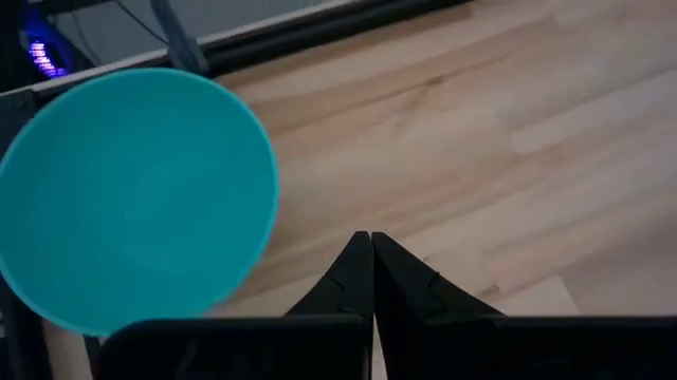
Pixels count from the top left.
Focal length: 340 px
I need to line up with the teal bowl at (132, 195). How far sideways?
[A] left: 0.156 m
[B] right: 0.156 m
[A] left: 0.156 m

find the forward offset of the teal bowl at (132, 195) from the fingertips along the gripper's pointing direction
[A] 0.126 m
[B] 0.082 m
[A] 0.126 m

